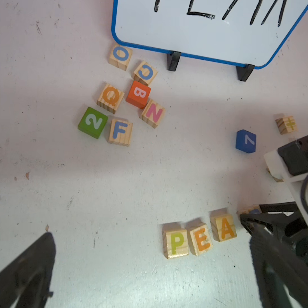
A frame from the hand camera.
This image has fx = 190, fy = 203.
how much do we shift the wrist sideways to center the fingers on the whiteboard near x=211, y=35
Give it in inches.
right by 4.2 in

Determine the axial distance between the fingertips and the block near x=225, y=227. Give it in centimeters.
approximately 12.4 cm

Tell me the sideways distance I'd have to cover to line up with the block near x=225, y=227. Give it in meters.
right by 0.114 m

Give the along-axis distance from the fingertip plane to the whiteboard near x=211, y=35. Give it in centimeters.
approximately 27.8 cm

